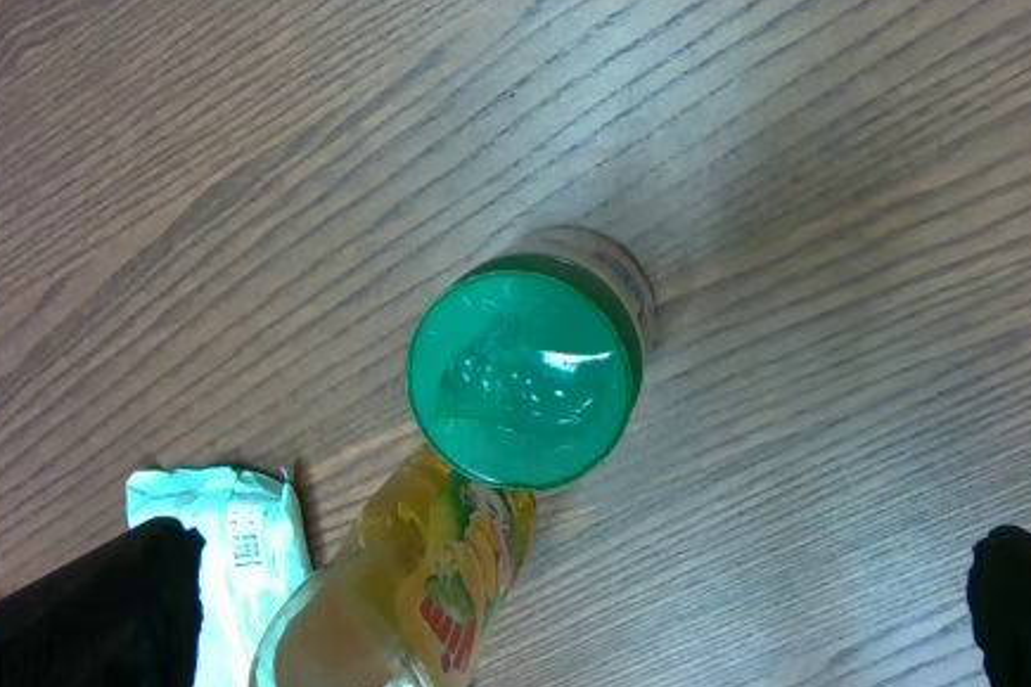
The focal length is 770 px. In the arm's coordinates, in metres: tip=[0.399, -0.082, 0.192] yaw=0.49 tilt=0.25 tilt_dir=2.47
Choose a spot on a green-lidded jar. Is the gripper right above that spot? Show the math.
Green-lidded jar: at (529, 342)
Spot straight below the gripper: (660, 268)
Offset right in the picture ≈ -0.033 m
Offset up in the picture ≈ -0.005 m
Picture right, in the arm's axes = (cos(yaw), sin(yaw)) = (cos(0.49), sin(0.49)) = (0.882, 0.471)
Picture up, in the arm's axes = (-sin(yaw), cos(yaw)) = (-0.471, 0.882)
Move = offset right · picture right + offset up · picture up = -0.033 · (0.882, 0.471) + (-0.005) · (-0.471, 0.882) = (-0.027, -0.020) m
Goal = tip + move = (0.399, -0.082) + (-0.027, -0.020) = (0.372, -0.102) m
Length of the move = √((-0.027)² + (-0.020)²) = 0.034 m
Lined up (within 0.02 m)? 0.034 ≥ 0.02, so no
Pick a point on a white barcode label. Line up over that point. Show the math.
White barcode label: at (245, 519)
Spot straight below the gripper: (660, 268)
Offset right in the picture ≈ -0.165 m
Offset up in the picture ≈ -0.103 m
Picture right, in the arm's axes = (cos(yaw), sin(yaw)) = (cos(0.49), sin(0.49)) = (0.882, 0.471)
Picture up, in the arm's axes = (-sin(yaw), cos(yaw)) = (-0.471, 0.882)
Move = offset right · picture right + offset up · picture up = -0.165 · (0.882, 0.471) + (-0.103) · (-0.471, 0.882) = (-0.097, -0.169) m
Goal = tip + move = (0.399, -0.082) + (-0.097, -0.169) = (0.302, -0.251) m
Length of the move = √((-0.097)² + (-0.169)²) = 0.195 m
Lined up already (within 0.02 m)? 0.195 ≥ 0.02, so no
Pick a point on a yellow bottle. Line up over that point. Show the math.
Yellow bottle: at (370, 643)
Spot straight below the gripper: (660, 268)
Offset right in the picture ≈ -0.075 m
Offset up in the picture ≈ -0.087 m
Picture right, in the arm's axes = (cos(yaw), sin(yaw)) = (cos(0.49), sin(0.49)) = (0.882, 0.471)
Picture up, in the arm's axes = (-sin(yaw), cos(yaw)) = (-0.471, 0.882)
Move = offset right · picture right + offset up · picture up = -0.075 · (0.882, 0.471) + (-0.087) · (-0.471, 0.882) = (-0.025, -0.112) m
Goal = tip + move = (0.399, -0.082) + (-0.025, -0.112) = (0.374, -0.194) m
Length of the move = √((-0.025)² + (-0.112)²) = 0.115 m
Lined up already (within 0.02 m)? 0.115 ≥ 0.02, so no
